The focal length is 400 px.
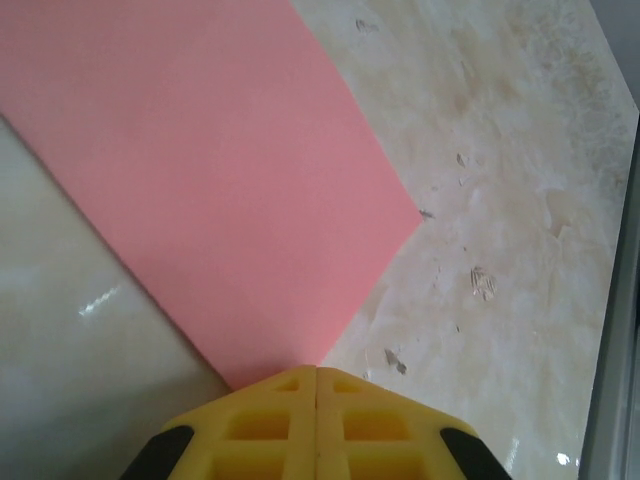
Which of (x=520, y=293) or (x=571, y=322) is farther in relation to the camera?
(x=571, y=322)

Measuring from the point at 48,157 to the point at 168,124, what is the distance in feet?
0.091

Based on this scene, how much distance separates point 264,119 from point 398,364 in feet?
0.283

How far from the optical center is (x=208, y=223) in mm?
97

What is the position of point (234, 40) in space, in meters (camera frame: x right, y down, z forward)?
(-0.023, -0.060, 0.115)

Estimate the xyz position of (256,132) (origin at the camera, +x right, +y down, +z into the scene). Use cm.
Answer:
(-1.6, -3.2, 11.2)

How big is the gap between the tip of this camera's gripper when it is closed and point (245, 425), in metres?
0.025

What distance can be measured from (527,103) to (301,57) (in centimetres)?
18.4

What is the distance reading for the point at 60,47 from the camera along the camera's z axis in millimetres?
85

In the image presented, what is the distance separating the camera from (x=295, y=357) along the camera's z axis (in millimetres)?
104

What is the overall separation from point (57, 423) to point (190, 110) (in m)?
0.075

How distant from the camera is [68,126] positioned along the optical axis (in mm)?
82

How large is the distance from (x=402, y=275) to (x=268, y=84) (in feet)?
0.250

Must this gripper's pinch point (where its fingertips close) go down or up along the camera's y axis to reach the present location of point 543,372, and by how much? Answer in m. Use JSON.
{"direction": "down", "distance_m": 0.026}

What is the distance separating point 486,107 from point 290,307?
0.168 meters

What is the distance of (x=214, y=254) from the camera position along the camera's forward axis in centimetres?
9.6

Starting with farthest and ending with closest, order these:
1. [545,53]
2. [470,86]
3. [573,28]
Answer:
1. [573,28]
2. [545,53]
3. [470,86]

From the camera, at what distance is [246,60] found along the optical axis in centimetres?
11.6

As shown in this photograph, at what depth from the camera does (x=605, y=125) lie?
355 millimetres

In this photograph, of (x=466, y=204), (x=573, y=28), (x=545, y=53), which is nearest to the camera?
(x=466, y=204)

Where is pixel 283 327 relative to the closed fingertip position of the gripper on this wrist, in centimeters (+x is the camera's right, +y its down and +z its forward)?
(-0.9, -1.2, 1.0)

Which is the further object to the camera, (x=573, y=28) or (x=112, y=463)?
(x=573, y=28)

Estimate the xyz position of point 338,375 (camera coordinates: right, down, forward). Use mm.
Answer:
(5, 29, 85)

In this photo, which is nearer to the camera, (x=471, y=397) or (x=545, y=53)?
(x=471, y=397)

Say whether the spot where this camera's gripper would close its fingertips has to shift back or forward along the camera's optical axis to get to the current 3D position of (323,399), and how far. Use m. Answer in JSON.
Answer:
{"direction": "back", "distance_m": 0.019}

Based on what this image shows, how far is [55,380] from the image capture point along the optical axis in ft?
0.235

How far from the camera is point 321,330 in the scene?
0.111 m
